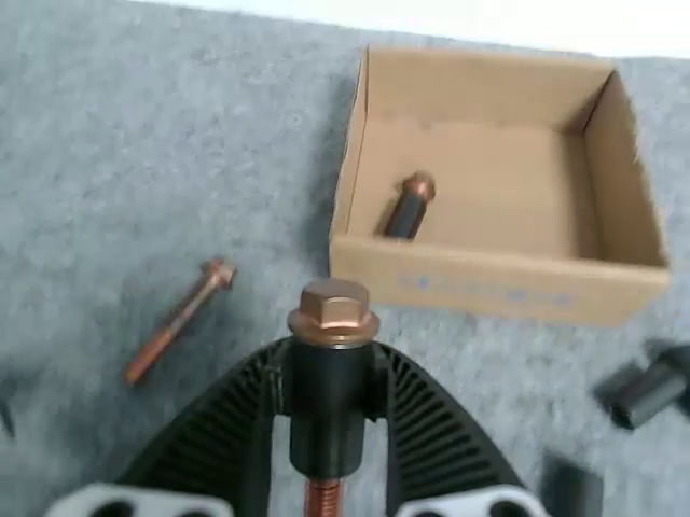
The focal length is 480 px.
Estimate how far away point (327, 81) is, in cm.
36.2
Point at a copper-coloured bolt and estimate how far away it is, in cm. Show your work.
Location: (217, 277)
Endpoints: (127, 367), (227, 265)
Span in the image = sqrt((227 - 127)**2 + (367 - 265)**2) = 143 px
True span ~ 6.9 cm
Depth = focal length * true span / span in the image = 480 * 6.9 / 143 = 23.2 cm
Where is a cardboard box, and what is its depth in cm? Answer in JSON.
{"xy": [540, 228], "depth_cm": 28.7}
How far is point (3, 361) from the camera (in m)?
0.242
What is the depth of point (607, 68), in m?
0.290
